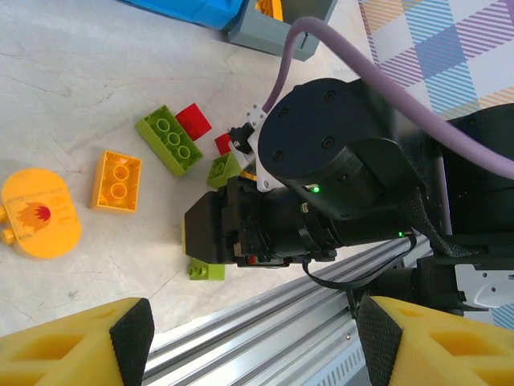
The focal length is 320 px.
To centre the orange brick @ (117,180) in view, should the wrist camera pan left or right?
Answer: Left.
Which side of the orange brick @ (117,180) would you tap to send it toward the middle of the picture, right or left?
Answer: Left.
